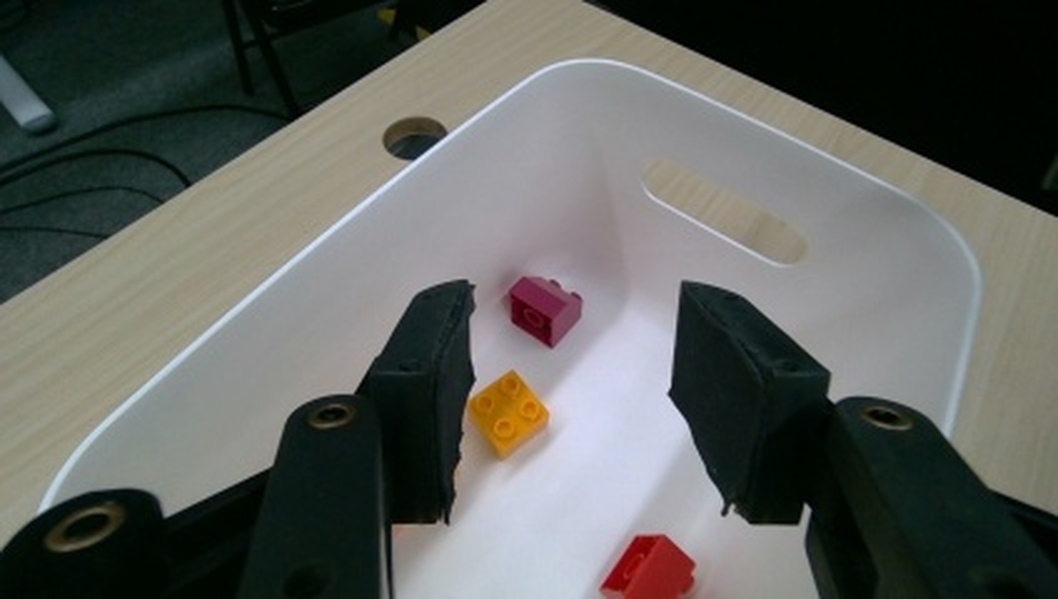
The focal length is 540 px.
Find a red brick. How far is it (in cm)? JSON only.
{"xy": [647, 567], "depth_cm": 22.8}
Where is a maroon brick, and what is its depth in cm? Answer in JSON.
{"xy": [545, 308], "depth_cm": 29.6}
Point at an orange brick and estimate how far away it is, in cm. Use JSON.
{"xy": [507, 413], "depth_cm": 27.6}
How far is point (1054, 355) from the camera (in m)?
0.339
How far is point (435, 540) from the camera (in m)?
0.260
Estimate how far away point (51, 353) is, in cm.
30.6
